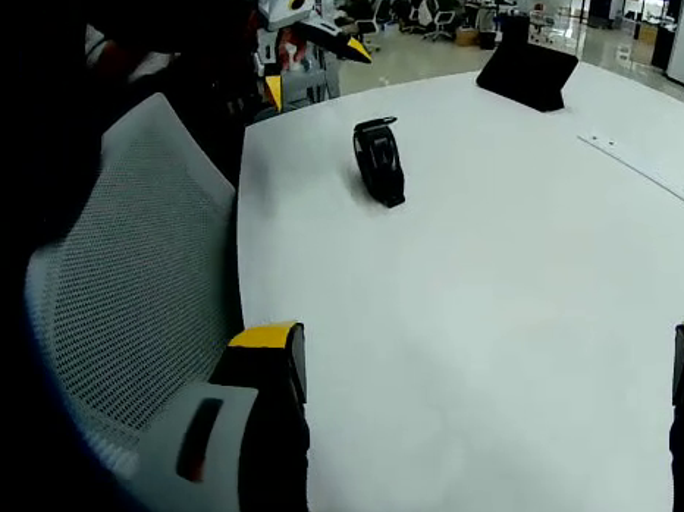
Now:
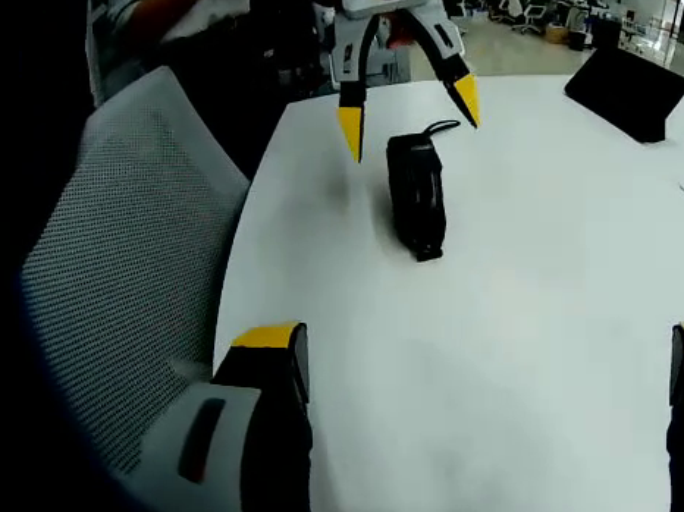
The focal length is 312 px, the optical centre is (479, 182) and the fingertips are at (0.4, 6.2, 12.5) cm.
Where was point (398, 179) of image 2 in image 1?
[367, 153]
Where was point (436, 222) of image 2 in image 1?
[397, 179]
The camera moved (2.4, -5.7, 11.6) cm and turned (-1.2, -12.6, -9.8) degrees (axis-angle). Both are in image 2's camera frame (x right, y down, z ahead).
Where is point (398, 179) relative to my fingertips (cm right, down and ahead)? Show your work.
Same point in image 1: (367, 153)
Lens distortion: too large to triangulate
Estimated depth: about 25.7 cm
Right of the camera = (x - centre x) * depth / focal length = (398 - 479) * 25.7 / 312 = -6.7 cm
Down from the camera = (y - centre y) * depth / focal length = (179 - 182) * 25.7 / 312 = -0.2 cm
From the fingertips = (right, down, depth) - fingertips = (-6.7, -0.2, 25.7) - (0.4, 6.2, 12.5) = (-7.1, -6.4, 13.2) cm
Between the fingers? no
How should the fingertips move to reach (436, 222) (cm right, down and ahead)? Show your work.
Same point in image 1: (397, 179)
Lens distortion: small
Corrected for the turn = (397, 179) rotated by (1.2, 12.6, 9.8) degrees = (469, 165)
Disparity in y = 165 - 222 = -57 px
Pixels from centre = 165 - 182 = -17 px
Depth = (focal length * move down - pixels from centre * move ahead) / disparity = (312 * (-5.7) - (-17) * 11.6) / (-57) = (-1778.4 - (-197.2)) / (-57) = -1581.2 / (-57) = 27.7 cm
Right of the camera = (x - centre x) * depth / focal length = (436 - 479) * 27.7 / 312 = -3.8 cm
Down from the camera = (y - centre y) * depth / focal length = (222 - 182) * 27.7 / 312 = 3.6 cm
From the fingertips = (right, down, depth) - fingertips = (-3.8, 3.6, 27.7) - (0.4, 6.2, 12.5) = (-4.2, -2.6, 15.2) cm
Between the fingers? no
